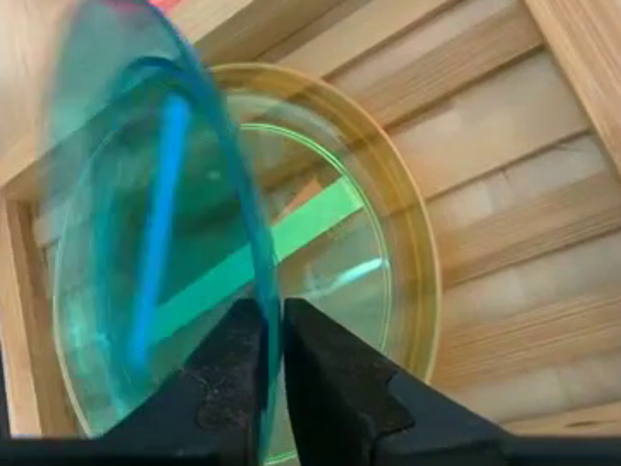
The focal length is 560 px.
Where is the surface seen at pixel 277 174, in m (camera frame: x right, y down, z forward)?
(-0.012, -0.020, 0.195)

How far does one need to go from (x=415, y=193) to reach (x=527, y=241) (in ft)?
0.11

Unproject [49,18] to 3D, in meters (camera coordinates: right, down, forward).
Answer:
(-0.136, -0.113, 0.270)

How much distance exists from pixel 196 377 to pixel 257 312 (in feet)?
0.09

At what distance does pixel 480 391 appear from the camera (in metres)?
0.16

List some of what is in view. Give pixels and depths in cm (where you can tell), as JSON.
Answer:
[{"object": "small translucent yellow-green plate", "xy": [365, 255], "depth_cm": 17.7}, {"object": "small translucent cyan plate", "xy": [167, 205]}]

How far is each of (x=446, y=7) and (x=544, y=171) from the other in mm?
58

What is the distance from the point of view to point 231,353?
0.08 metres

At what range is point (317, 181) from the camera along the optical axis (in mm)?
186

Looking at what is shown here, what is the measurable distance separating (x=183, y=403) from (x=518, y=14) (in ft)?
0.49

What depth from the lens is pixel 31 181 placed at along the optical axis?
0.779 feet

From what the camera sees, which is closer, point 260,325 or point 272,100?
point 260,325

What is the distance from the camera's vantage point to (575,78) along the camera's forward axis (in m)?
0.15

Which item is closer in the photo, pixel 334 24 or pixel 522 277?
pixel 522 277

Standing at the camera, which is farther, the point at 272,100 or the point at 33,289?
the point at 33,289

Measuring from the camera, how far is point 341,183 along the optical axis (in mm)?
181

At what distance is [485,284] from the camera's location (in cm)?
16.5

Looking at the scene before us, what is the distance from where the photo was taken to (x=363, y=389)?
0.233 ft
